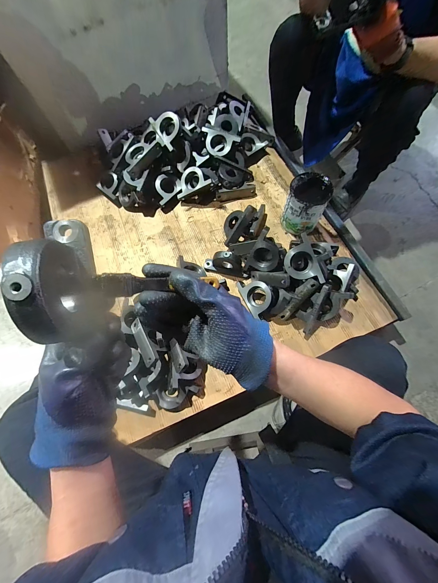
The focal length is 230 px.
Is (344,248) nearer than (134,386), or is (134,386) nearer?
(134,386)

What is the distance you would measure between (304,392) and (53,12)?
1.247 metres

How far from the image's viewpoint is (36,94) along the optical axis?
0.863 m

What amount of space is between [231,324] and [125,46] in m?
1.203

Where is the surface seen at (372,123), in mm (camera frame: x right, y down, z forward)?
(514, -563, 787)

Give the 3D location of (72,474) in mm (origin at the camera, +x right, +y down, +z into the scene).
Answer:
(-152, 191, 245)

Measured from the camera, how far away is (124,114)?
1014 millimetres

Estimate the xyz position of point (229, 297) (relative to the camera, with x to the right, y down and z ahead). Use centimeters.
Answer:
(1.1, 0.7, 25.4)

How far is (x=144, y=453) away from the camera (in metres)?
0.737

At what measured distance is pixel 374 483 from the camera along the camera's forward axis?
0.221 m

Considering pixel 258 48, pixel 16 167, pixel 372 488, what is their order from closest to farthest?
pixel 372 488 → pixel 16 167 → pixel 258 48

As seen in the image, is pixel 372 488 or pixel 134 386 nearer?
pixel 372 488

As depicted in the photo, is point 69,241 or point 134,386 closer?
point 69,241

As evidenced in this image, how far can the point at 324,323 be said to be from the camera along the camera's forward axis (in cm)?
72.0

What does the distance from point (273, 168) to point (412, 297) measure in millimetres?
743

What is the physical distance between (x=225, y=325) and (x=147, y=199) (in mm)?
760

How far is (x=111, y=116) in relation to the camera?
1.001m

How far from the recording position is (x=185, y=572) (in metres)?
0.170

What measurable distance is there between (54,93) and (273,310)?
44.32 inches

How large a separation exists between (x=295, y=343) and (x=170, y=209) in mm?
658

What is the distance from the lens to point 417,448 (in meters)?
0.231

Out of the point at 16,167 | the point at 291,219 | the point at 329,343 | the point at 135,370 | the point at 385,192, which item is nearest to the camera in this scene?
the point at 135,370

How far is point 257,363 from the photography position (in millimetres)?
245
